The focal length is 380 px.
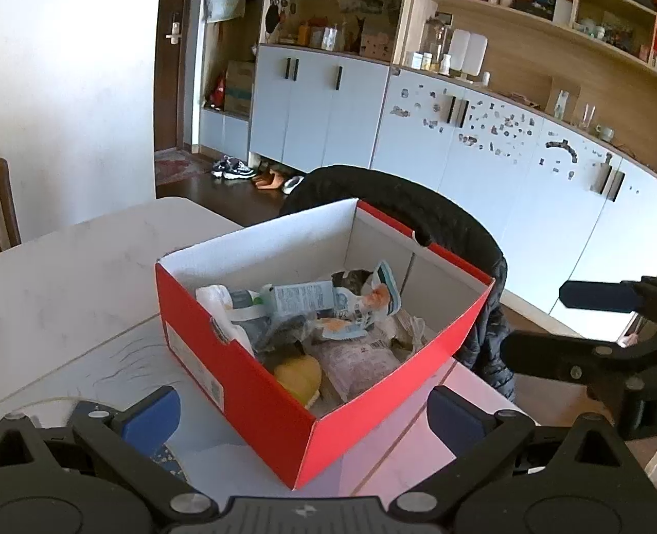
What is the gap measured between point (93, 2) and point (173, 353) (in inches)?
44.56

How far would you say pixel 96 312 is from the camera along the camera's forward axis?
0.397 metres

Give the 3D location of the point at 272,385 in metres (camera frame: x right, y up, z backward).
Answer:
(-0.035, -0.075, -0.236)

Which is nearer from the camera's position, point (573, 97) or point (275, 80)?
point (573, 97)

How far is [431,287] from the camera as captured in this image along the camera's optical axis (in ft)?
1.498

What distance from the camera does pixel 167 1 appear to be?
7.324ft

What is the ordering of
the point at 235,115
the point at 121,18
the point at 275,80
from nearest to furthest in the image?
the point at 121,18, the point at 275,80, the point at 235,115

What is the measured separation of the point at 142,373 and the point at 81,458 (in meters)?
0.302

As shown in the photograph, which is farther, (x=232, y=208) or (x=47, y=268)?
(x=232, y=208)

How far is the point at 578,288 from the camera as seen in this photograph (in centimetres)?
20.8

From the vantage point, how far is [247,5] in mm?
2429

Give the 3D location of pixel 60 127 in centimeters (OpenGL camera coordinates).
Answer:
(-81.6, 45.6, -92.9)

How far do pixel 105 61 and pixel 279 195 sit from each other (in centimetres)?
166.2

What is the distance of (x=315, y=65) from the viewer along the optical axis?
2076 mm

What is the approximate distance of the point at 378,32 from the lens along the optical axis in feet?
6.513

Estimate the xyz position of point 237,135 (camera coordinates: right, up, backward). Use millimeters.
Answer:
(-658, 984, -2689)

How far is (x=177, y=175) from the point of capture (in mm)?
2620

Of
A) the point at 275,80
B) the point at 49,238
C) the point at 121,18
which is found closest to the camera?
the point at 49,238

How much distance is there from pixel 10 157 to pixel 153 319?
93.9 centimetres

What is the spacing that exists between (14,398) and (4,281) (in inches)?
8.65

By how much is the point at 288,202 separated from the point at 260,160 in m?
1.974

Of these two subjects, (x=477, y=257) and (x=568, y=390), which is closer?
(x=477, y=257)

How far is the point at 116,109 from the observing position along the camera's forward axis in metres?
1.060
